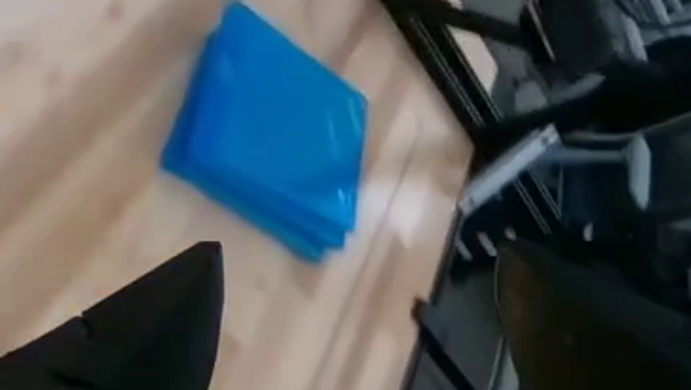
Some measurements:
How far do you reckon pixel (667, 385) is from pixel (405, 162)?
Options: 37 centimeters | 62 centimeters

62 centimeters

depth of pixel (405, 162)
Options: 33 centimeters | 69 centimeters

69 centimeters

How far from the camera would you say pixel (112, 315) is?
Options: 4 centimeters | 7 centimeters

7 centimeters

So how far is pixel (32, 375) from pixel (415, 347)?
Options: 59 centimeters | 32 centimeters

59 centimeters

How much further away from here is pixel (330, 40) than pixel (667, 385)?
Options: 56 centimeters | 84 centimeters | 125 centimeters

56 centimeters

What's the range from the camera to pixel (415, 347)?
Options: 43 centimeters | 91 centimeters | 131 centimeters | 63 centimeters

63 centimeters

